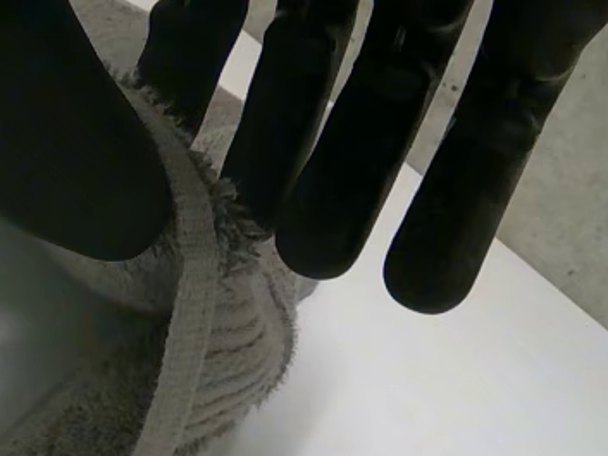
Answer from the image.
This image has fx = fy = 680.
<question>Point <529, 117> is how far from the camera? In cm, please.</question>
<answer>Somewhere near 12.3cm.</answer>
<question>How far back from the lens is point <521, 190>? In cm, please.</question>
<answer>Maybe 63.6cm.</answer>
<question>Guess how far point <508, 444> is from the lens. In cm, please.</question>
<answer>Approximately 33.0cm.</answer>
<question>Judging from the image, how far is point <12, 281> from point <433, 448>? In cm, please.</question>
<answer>Somewhere around 18.3cm.</answer>
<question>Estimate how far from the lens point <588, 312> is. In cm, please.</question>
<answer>Roughly 63.7cm from the viewpoint.</answer>
